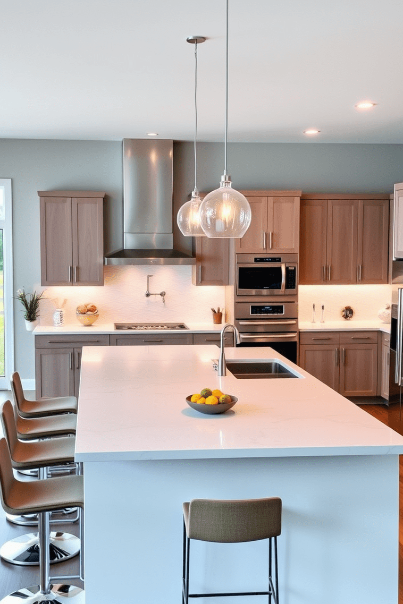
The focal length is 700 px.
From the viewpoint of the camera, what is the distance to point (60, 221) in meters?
7.46

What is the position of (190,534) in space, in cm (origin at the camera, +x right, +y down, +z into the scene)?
(-4, 91, 276)

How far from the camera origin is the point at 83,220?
7.49m

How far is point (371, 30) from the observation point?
3.72 metres

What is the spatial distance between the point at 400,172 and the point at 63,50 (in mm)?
4949

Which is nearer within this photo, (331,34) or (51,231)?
(331,34)

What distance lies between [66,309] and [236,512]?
5459 mm

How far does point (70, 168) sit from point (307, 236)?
270 cm

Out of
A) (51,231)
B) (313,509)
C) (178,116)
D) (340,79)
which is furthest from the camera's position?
(51,231)

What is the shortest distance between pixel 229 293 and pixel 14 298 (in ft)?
7.90

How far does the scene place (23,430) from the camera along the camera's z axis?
167 inches

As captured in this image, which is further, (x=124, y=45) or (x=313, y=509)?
(x=124, y=45)

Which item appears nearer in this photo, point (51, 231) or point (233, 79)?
point (233, 79)

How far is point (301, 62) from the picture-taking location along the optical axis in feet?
14.4

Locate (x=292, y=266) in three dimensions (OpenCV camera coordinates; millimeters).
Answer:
(961, -375, 7361)

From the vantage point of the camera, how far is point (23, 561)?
3.90 m

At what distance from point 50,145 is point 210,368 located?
159 inches

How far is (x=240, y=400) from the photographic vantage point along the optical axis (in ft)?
12.5

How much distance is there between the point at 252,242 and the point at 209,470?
4.41 meters

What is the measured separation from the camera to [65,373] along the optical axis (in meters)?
7.24

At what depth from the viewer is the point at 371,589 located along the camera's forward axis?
3248mm

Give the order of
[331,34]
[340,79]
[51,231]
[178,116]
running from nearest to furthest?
1. [331,34]
2. [340,79]
3. [178,116]
4. [51,231]

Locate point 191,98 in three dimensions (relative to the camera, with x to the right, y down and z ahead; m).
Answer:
(-0.08, -1.59, 5.46)
